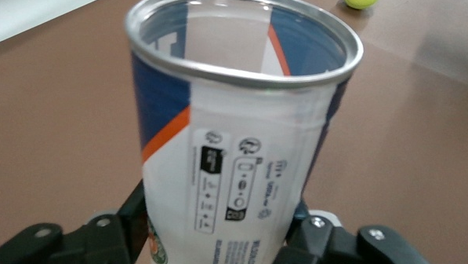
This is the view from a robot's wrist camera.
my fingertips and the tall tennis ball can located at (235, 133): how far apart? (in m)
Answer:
0.095
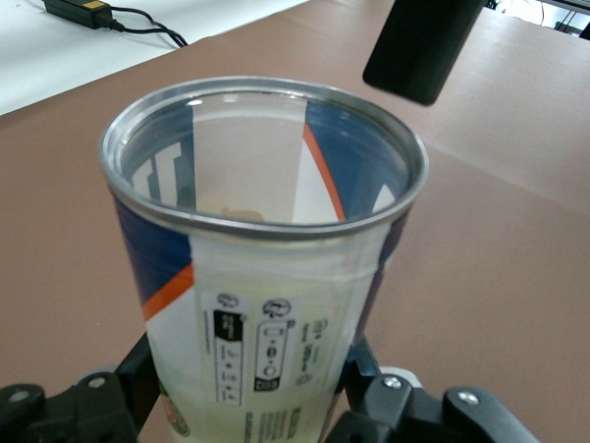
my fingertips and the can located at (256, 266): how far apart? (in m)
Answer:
0.097
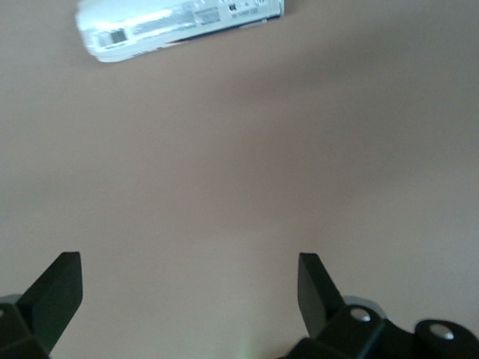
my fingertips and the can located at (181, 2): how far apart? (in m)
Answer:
0.274
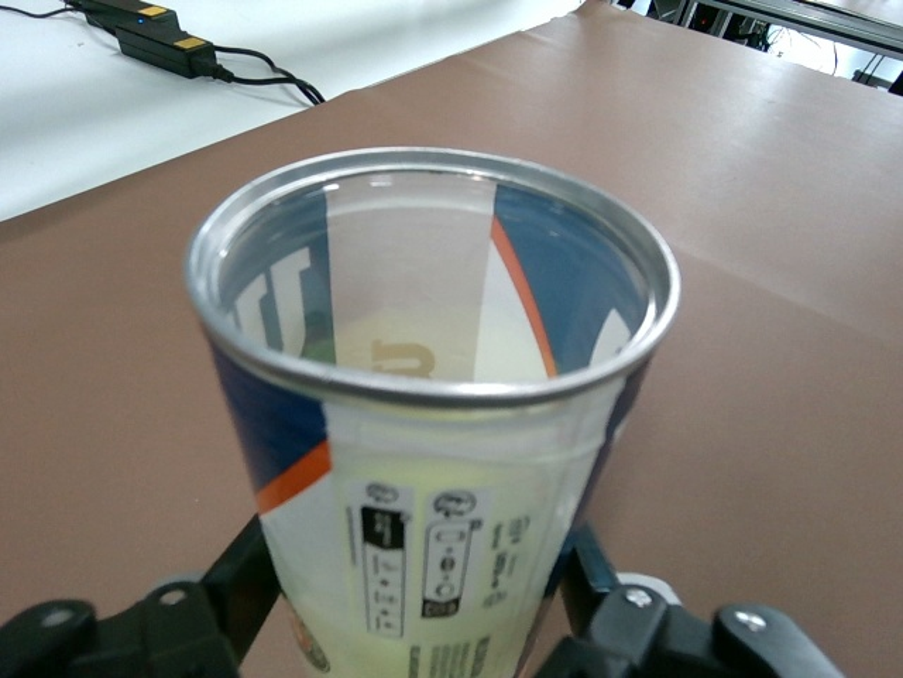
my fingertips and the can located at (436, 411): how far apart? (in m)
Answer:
0.100
